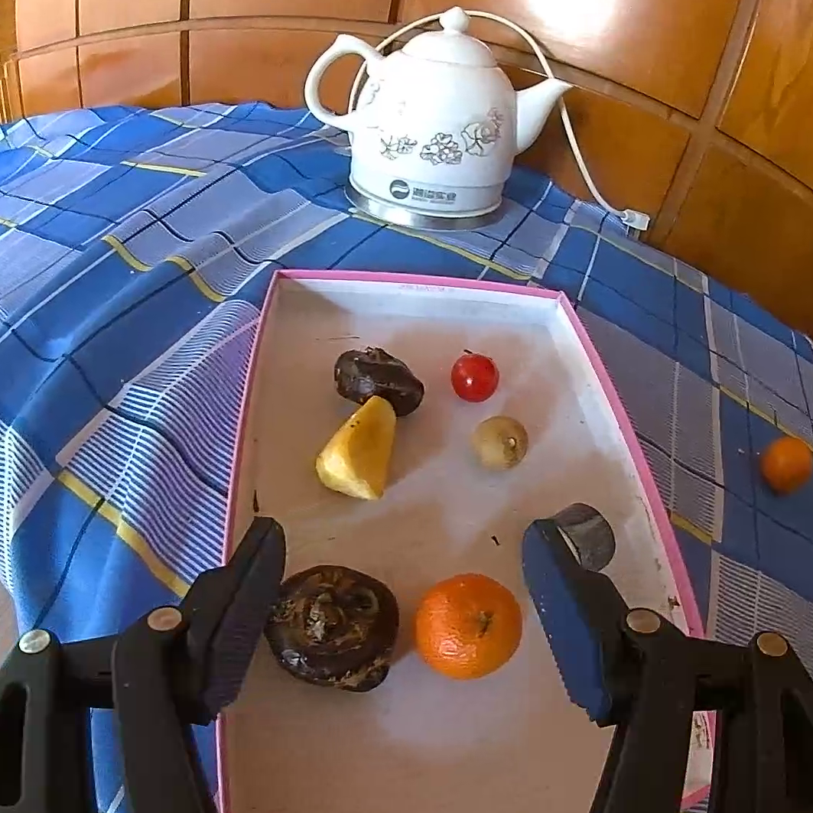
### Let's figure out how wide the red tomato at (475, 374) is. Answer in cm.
About 2.5cm, judging by the image.

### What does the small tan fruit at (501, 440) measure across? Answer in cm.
About 2.5cm across.

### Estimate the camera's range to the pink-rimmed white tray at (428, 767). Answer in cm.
Looks like 13.4cm.

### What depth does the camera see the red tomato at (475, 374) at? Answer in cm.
Somewhere near 24.1cm.

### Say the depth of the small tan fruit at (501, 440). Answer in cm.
Roughly 21.1cm.

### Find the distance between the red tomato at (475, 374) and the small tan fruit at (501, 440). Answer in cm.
Looks like 4.4cm.

